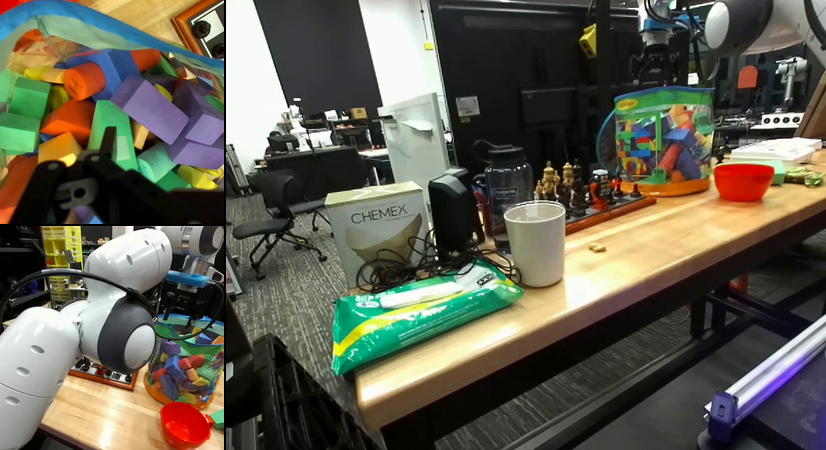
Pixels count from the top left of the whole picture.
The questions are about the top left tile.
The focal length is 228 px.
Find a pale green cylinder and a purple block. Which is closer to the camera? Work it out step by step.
Pale green cylinder: pixel (156, 161), depth ≈ 26.1 cm
Purple block: pixel (151, 109), depth ≈ 22.7 cm
Comparison: 22.7 < 26.1
Closer to the camera: purple block
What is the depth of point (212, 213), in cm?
8.4
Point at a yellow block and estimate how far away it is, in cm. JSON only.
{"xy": [196, 177], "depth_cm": 28.4}
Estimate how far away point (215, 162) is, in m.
0.28
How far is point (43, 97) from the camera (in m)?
0.26
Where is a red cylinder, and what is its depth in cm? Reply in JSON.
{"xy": [84, 81], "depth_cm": 24.0}
